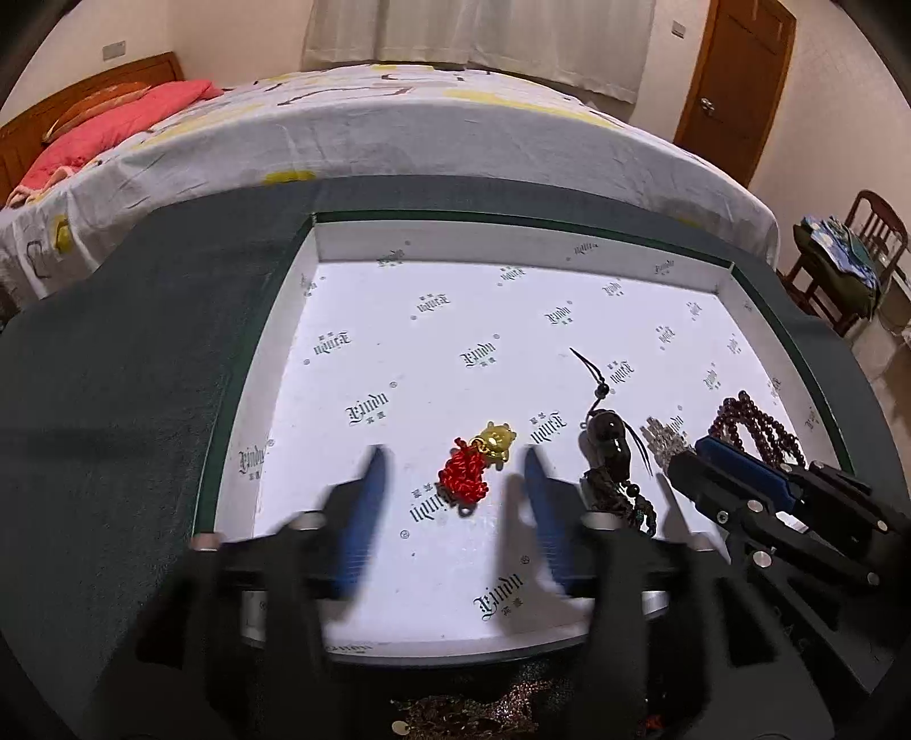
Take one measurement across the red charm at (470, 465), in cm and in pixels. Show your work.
Real size ~ 2.0 cm
Endpoints: (455, 497), (479, 449)
Size in the image = sqrt((479 - 455)**2 + (497 - 449)**2) = 54 px
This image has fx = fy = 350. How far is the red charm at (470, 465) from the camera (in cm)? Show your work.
Distance from the camera = focal length * real size / size in the image = 350 * 2.0 / 54 = 13.0 cm
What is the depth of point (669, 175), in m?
0.38
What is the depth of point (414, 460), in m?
0.13
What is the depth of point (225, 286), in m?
0.19
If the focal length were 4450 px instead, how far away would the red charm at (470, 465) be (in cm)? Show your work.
Distance from the camera = focal length * real size / size in the image = 4450 * 2.0 / 54 = 164.8 cm
